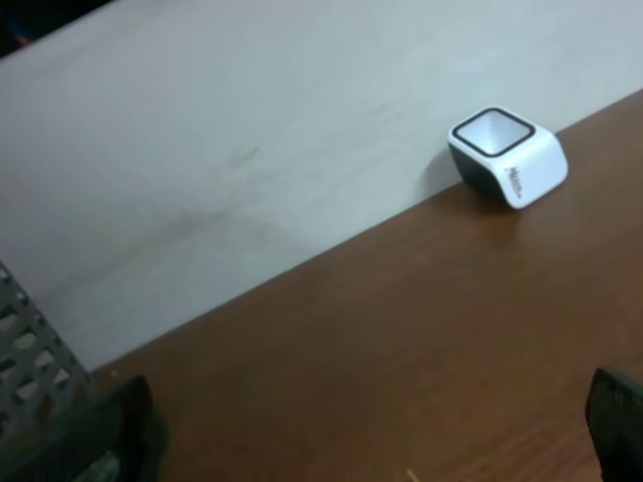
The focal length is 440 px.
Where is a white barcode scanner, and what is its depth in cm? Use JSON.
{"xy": [505, 150], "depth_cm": 50.9}
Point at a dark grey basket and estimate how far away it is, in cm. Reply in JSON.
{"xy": [15, 379], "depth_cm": 32.6}
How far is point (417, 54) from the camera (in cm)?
56.6
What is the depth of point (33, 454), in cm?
6.3
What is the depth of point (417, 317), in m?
0.439
